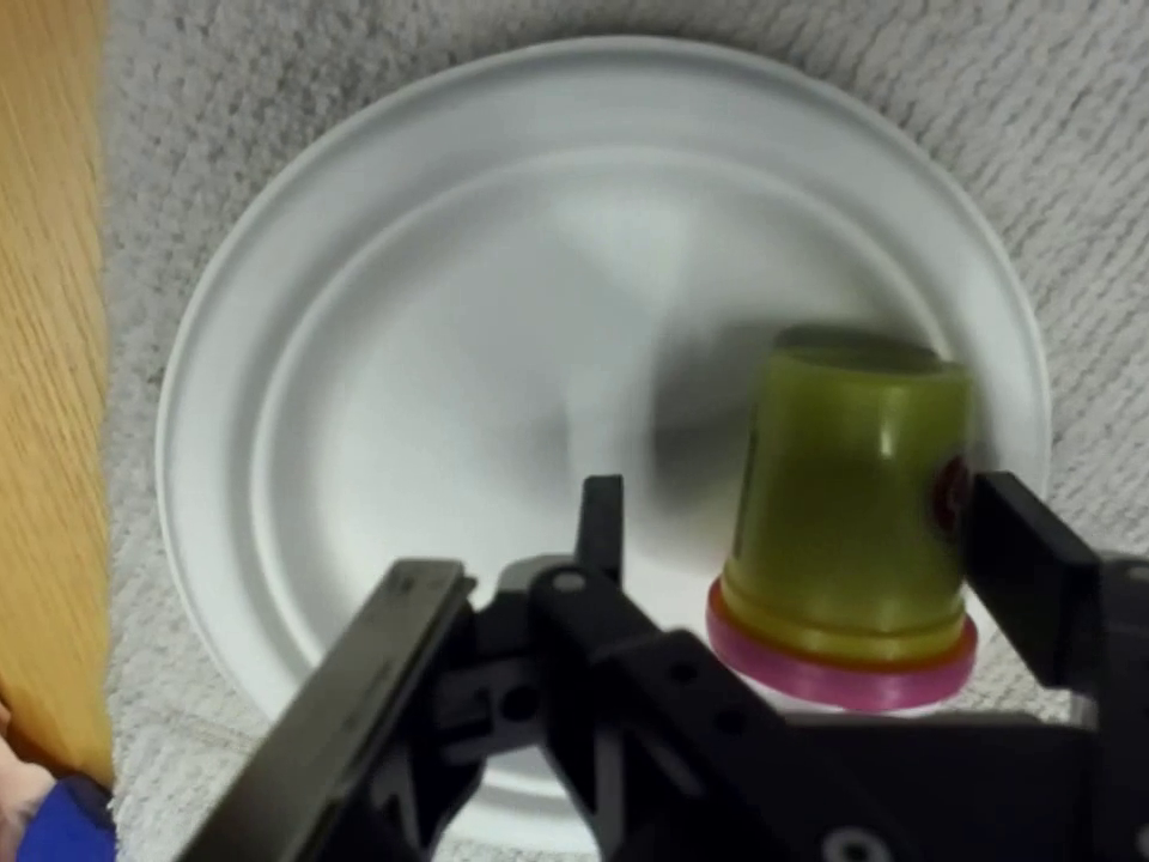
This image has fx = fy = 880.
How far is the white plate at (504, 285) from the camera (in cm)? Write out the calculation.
Physical size ≈ 16.0 cm
Edges: (158, 430), (1008, 261)
Apparent size = √((1008 − 158)² + (430 − 261)²) = 867 px
Distance from the camera = focal length × physical size ÷ apparent size = 880 × 16.0 ÷ 867 = 16.2 cm
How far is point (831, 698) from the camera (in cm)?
15.0
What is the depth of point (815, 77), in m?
0.160
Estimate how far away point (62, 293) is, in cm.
32.2
